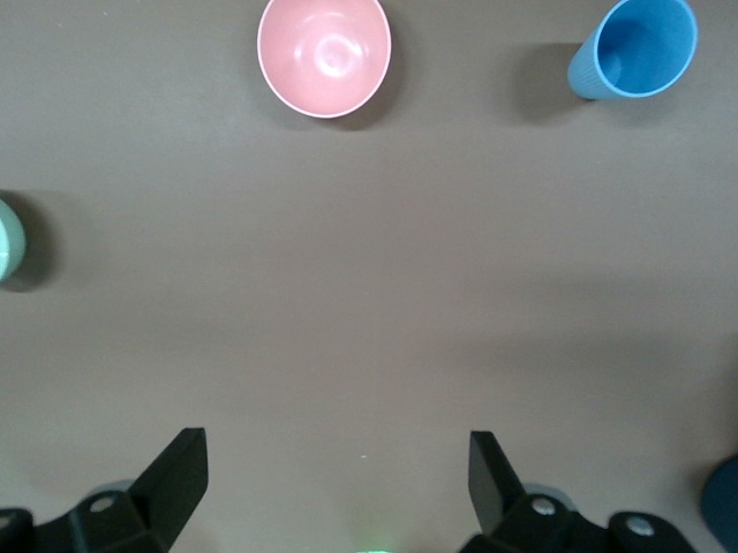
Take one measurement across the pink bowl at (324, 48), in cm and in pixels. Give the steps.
Real size ≈ 13.3 cm
Opposite edges: (258, 58), (389, 58)
Apparent size = 389 - 258 = 131 px
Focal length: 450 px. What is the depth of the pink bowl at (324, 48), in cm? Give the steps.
Distance from the camera = focal length * real size / apparent size = 450 * 13.3 / 131 = 45.7 cm
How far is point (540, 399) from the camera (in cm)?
56.7
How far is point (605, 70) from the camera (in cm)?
47.4
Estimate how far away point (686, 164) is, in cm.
48.8
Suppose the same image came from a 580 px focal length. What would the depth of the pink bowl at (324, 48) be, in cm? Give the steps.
Distance from the camera = focal length * real size / apparent size = 580 * 13.3 / 131 = 58.9 cm
